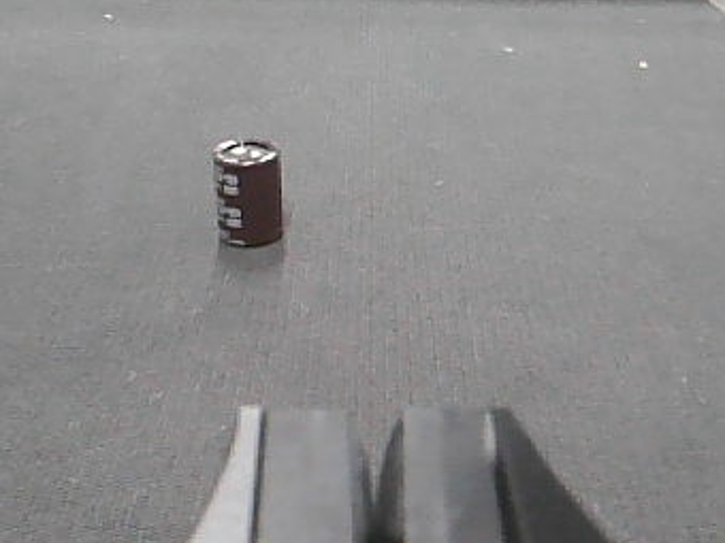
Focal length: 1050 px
Input: The spot at pixel (135, 356) and the spot at pixel (111, 514): distance in inches?
Output: approximately 3.3 inches
Input: Compare the spot at pixel (75, 58) with the spot at pixel (291, 273): which one is closer to the camera?
Output: the spot at pixel (291, 273)
Input: Which of the two, the spot at pixel (459, 422) or the spot at pixel (389, 280), is further from the camera?
Output: the spot at pixel (389, 280)
Input: Next: the spot at pixel (598, 484) or the spot at pixel (135, 356), which is closer to the camera?
Output: the spot at pixel (598, 484)
